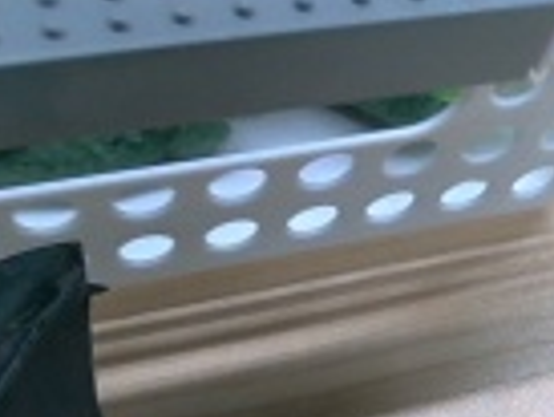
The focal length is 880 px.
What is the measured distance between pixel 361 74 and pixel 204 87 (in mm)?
18

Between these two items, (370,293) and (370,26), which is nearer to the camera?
(370,26)

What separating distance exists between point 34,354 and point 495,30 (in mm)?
61

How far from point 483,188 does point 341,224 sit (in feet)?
0.087

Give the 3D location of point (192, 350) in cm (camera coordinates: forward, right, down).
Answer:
(15.3, -1.5, 2.5)

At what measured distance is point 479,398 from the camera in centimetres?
15.2

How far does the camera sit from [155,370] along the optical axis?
15.1 cm

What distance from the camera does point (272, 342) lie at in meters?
0.155

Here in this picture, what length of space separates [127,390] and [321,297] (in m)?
0.039

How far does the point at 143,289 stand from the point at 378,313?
0.141ft

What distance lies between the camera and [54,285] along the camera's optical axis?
8.9 centimetres

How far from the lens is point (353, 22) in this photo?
0.309 feet

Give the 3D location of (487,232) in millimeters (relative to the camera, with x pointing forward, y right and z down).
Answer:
(173, 42, 5)

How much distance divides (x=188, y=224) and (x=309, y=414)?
1.52 inches

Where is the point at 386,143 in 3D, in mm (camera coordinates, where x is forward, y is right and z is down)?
(135, 17, -10)

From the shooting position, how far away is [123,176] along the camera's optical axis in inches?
4.97

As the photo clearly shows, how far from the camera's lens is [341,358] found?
0.155 metres

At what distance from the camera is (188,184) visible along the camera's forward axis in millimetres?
132

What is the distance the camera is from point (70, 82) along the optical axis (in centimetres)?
9.1
